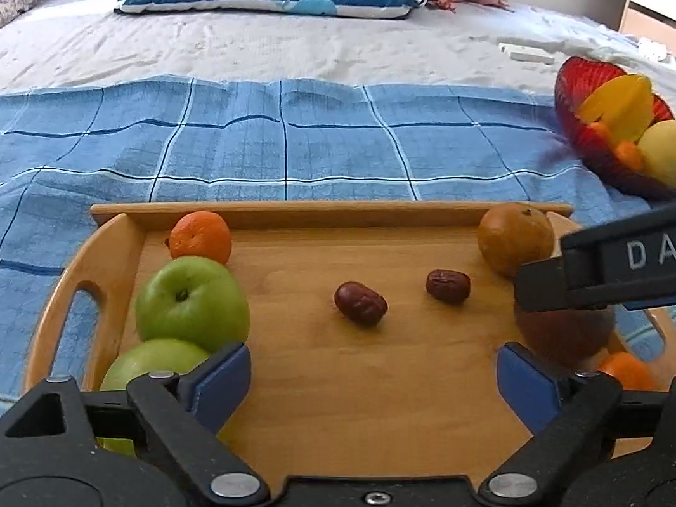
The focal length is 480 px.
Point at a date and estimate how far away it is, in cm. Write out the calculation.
Pixel: (359, 304)
Edge pixels: (337, 288), (382, 318)
Size in the image = sqrt((382 - 337)**2 + (318 - 288)**2) = 54 px
Actual size ~ 3.0 cm
Distance from the camera = focal length * actual size / size in the image = 480 * 3.0 / 54 = 26.7 cm
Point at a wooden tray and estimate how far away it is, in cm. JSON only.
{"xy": [402, 396], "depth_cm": 23.6}
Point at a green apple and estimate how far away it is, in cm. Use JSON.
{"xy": [194, 302], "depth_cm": 20.1}
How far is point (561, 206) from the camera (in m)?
0.377
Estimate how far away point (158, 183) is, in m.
0.351
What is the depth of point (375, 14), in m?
0.943
